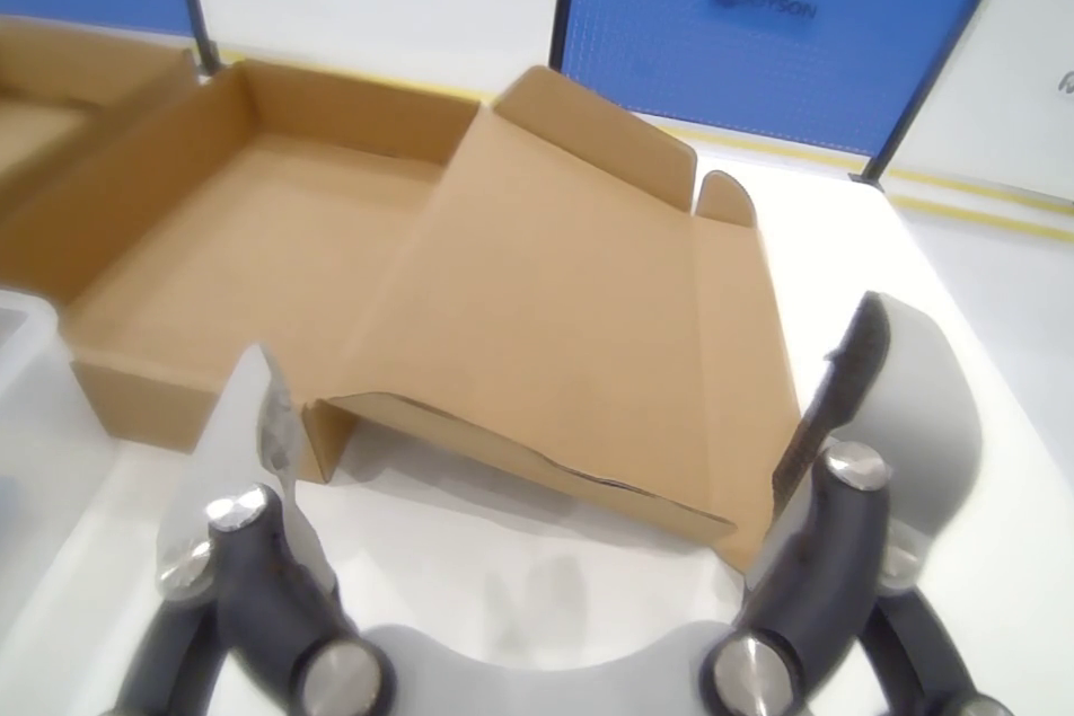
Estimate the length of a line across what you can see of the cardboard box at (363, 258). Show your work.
Actual size ≈ 48.7 cm
Opposite edges: (43, 191), (783, 347)
Size in pixels = √((783 − 43)² + (347 − 191)²) = 756 px
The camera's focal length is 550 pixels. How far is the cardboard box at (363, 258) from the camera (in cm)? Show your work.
Depth = focal length × actual size / size in pixels = 550 × 48.7 / 756 = 35.4 cm
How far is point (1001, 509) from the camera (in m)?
0.325
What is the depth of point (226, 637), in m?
0.068
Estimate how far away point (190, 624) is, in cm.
7.4
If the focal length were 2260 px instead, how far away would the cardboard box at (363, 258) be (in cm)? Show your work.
Depth = focal length × actual size / size in pixels = 2260 × 48.7 / 756 = 145.6 cm
